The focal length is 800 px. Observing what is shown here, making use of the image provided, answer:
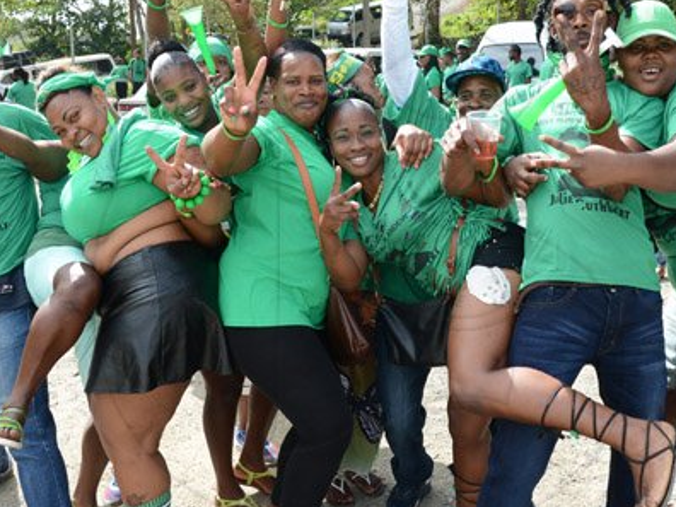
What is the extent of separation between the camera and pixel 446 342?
2.84m

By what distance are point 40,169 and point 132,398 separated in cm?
110

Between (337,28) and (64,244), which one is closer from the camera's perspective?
(64,244)

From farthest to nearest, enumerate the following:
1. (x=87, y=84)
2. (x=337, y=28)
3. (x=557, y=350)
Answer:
(x=337, y=28) > (x=87, y=84) > (x=557, y=350)

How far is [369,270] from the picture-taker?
3009 mm

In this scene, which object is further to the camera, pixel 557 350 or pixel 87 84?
pixel 87 84

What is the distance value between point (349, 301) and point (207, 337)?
558 mm

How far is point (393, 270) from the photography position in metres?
2.98

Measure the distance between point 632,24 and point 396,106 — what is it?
0.90 m

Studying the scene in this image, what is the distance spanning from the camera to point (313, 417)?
8.80 feet

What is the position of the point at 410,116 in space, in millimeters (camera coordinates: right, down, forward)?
(272, -511, 3010)

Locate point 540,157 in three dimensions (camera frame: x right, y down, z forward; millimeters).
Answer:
(588, -278, 2322)

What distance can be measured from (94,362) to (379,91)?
169 cm

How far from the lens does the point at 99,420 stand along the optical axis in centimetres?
286

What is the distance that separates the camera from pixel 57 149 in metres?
3.34

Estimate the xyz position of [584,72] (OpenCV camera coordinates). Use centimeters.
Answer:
(67, -49, 219)

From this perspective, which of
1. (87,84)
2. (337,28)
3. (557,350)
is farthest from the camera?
(337,28)

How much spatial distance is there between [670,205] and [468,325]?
2.46 feet

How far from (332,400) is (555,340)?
0.77 meters

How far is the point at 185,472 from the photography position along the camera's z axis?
3.90m

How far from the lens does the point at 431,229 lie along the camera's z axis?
2752mm

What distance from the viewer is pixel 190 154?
2756mm
